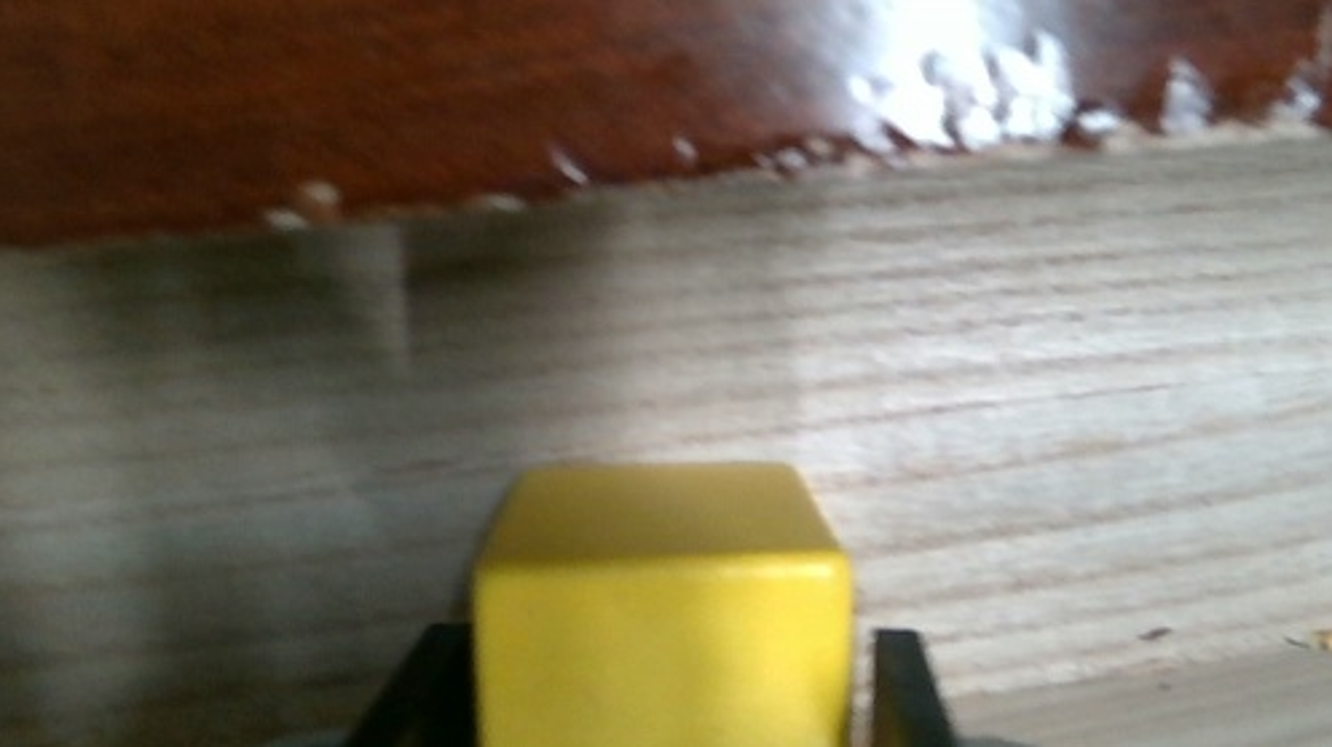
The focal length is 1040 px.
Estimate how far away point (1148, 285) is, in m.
0.186
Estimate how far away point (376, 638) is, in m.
0.178
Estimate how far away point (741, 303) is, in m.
0.178
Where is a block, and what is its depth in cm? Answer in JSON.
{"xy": [657, 689], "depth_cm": 13.4}
